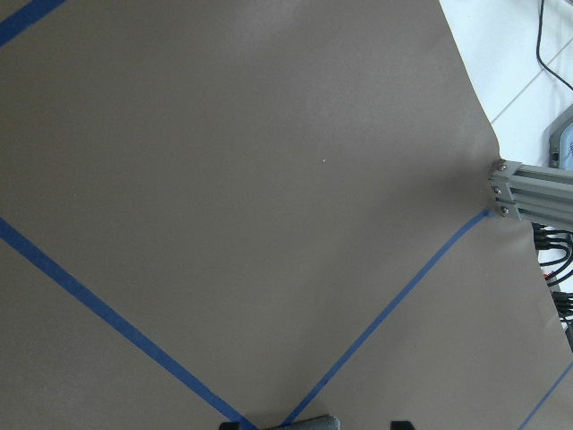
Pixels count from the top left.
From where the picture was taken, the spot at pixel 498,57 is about 22.9 inches away.
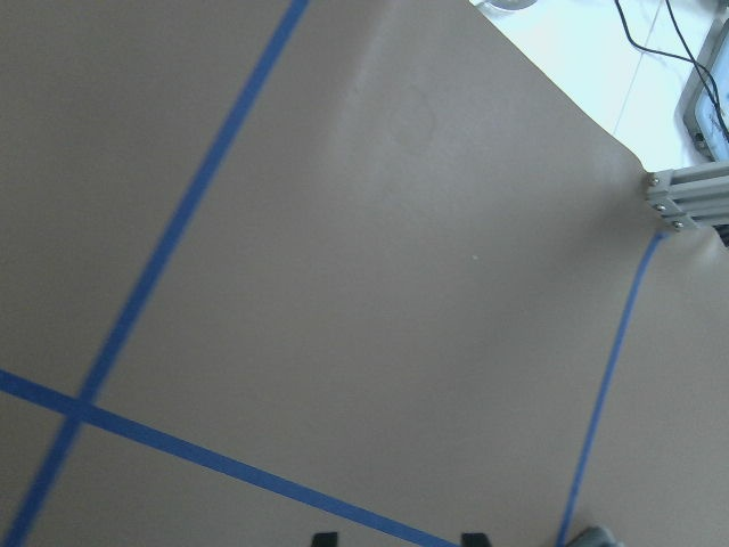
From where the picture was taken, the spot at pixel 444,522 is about 16.3 inches away.
